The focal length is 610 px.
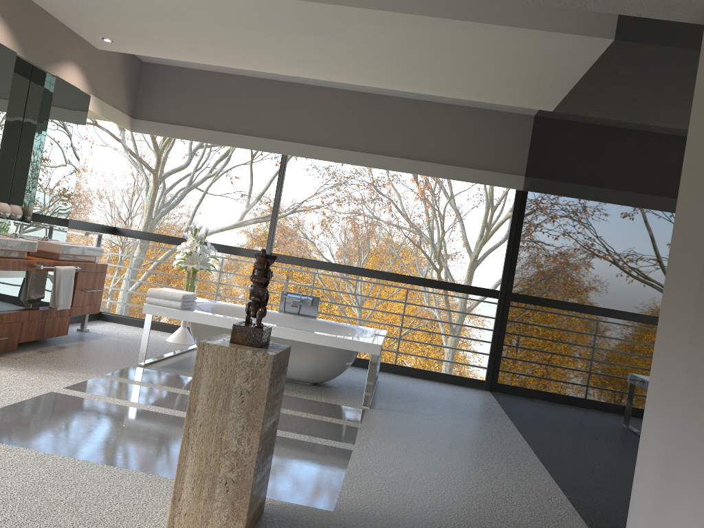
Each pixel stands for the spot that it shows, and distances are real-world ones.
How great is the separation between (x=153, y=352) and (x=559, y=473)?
12.0 feet

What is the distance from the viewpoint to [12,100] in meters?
5.23

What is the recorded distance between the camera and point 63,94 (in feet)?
18.2

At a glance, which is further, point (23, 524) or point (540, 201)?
point (540, 201)

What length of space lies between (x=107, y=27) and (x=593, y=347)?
4705mm

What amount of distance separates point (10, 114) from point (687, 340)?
5.36 meters

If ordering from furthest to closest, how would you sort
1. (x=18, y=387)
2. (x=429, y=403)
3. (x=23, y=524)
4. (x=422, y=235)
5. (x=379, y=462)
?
(x=422, y=235) → (x=429, y=403) → (x=18, y=387) → (x=379, y=462) → (x=23, y=524)

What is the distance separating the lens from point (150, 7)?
15.4 feet

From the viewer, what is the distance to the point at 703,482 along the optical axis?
2.00 m

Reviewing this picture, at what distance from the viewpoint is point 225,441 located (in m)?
2.22

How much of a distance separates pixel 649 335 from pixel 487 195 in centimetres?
1747

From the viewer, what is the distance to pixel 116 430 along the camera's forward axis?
10.6 ft

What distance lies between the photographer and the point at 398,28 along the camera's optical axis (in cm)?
431

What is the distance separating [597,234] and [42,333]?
4.33m

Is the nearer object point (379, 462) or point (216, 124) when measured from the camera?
point (379, 462)

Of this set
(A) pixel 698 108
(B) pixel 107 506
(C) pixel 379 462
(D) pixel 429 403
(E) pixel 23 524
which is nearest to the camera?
(E) pixel 23 524

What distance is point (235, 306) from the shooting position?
604 centimetres

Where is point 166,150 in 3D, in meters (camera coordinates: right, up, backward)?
(-6.17, 3.55, -20.24)

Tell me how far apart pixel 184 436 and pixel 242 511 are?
340 millimetres

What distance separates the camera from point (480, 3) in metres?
4.01

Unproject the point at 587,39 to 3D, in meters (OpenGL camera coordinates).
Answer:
(1.54, 1.43, -3.98)

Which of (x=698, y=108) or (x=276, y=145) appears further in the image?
(x=276, y=145)

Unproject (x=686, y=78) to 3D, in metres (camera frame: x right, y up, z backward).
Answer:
(1.47, 0.79, -2.67)
